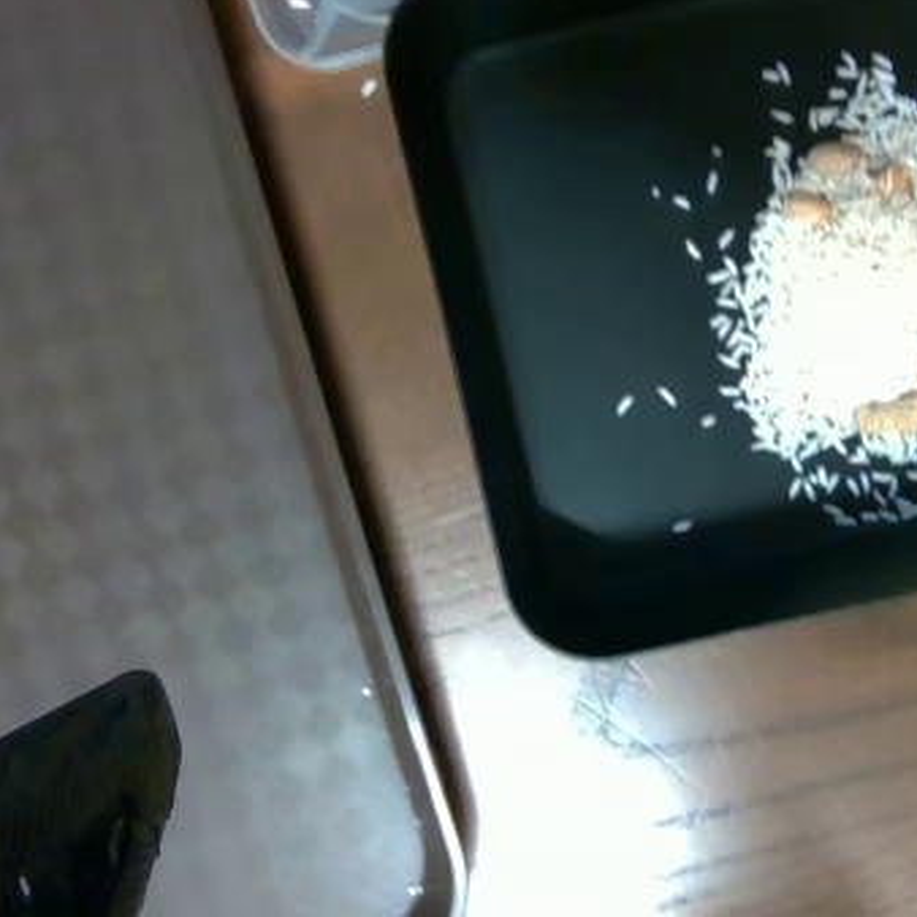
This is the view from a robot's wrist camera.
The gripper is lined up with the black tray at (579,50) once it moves 0.5 cm to the left and 6.4 cm up.
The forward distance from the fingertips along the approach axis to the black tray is 21.2 cm.
